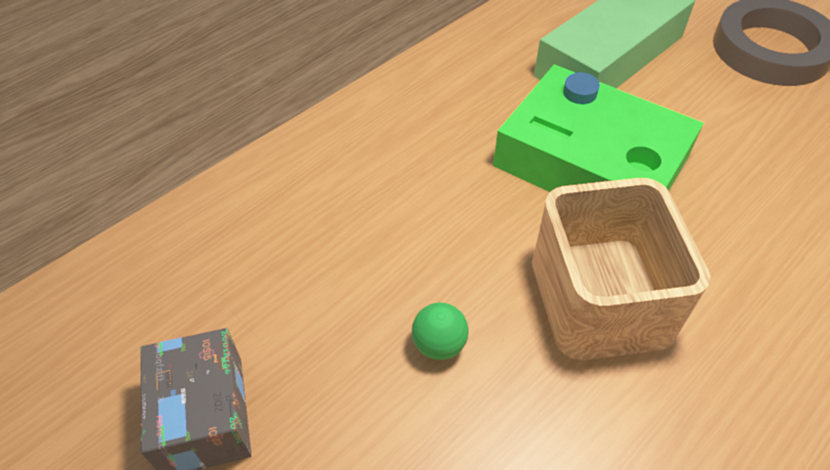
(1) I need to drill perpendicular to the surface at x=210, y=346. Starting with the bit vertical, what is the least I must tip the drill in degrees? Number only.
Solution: 0
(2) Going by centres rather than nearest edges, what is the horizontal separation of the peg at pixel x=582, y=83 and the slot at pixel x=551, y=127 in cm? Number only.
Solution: 5.3
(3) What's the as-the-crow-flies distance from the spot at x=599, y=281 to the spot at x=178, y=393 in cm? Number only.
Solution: 30.7
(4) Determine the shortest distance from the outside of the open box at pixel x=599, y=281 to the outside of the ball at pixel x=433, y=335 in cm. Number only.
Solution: 6.3
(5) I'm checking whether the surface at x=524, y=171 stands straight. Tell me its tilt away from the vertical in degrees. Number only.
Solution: 0
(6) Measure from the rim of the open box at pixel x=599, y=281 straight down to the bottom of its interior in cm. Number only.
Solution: 6.6
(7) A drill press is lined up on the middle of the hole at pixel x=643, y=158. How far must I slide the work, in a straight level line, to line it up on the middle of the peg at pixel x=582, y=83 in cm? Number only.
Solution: 8.8
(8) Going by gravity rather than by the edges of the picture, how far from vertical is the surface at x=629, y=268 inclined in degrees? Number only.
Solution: 90
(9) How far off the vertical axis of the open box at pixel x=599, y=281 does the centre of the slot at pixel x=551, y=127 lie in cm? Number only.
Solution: 14.2
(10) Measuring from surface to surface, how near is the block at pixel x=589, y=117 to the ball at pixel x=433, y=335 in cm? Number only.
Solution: 15.6
